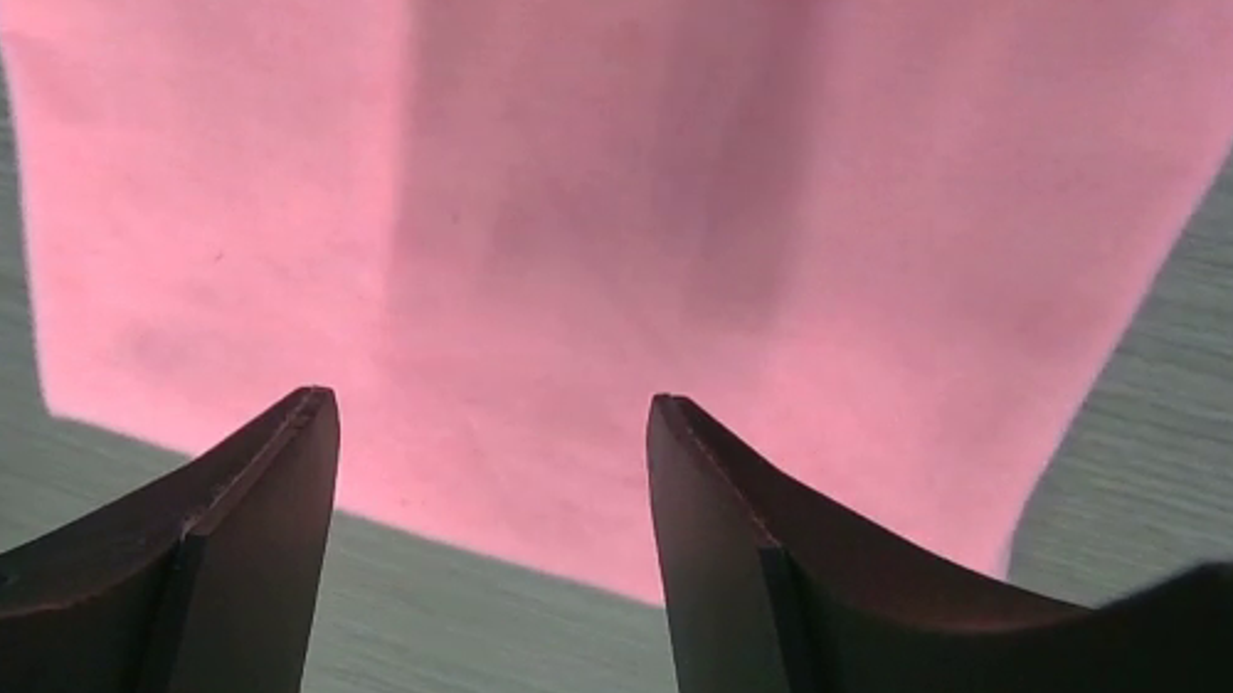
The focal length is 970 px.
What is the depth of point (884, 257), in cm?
16.5
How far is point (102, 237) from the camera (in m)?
0.20
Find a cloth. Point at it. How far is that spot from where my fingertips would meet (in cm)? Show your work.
Where the fingertips would meet: pixel (486, 409), depth ≈ 14.9 cm
Cloth: pixel (496, 70), depth ≈ 16.6 cm
Forward = object depth - fingertip depth = 16.6 - 14.9 = 1.7 cm
Right of the fingertips ≈ 0.2 cm
Down from the fingertips ≈ -5.6 cm
Straight-line distance = sqrt(forward^2 + right^2 + down^2) = sqrt(1.7^2 + 0.2^2 + (-5.6)^2) = 5.9 cm
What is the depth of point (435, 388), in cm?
19.5
